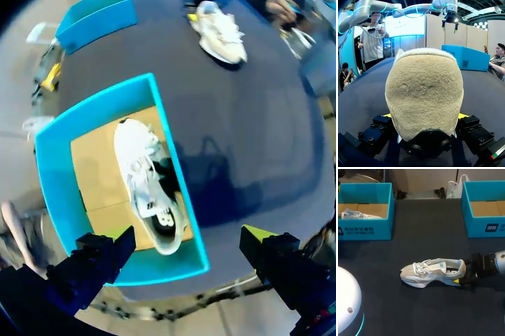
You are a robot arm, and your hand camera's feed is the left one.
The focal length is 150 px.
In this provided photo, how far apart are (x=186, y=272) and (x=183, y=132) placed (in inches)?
12.41

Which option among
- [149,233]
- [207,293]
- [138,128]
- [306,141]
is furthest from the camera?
[207,293]

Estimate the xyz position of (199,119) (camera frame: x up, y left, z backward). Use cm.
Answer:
(12.4, -7.6, -35.6)

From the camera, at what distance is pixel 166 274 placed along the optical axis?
0.790ft

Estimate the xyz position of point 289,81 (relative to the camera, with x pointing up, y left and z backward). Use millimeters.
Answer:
(330, -429, -334)

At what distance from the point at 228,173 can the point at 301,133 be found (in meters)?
0.321

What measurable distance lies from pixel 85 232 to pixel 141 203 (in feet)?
0.750

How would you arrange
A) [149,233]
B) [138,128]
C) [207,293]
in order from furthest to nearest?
[207,293] → [138,128] → [149,233]

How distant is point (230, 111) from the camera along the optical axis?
1.152 ft

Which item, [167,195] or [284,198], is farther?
[284,198]

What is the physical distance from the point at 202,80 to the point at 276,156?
0.305 m

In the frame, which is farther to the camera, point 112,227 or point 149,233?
point 112,227

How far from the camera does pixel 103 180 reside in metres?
0.366

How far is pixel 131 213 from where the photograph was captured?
14.36 inches

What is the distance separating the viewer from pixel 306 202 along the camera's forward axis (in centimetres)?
34.2

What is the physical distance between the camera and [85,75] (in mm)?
369

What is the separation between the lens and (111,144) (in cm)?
36.3

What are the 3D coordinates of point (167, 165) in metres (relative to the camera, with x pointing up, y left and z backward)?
(0.005, 0.002, -0.311)

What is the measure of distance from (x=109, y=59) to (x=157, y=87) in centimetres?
22.4

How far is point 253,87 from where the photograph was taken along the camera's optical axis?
1.132 ft

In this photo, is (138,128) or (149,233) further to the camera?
(138,128)

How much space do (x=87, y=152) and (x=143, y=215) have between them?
9.75 inches

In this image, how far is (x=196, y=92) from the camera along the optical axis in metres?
0.354
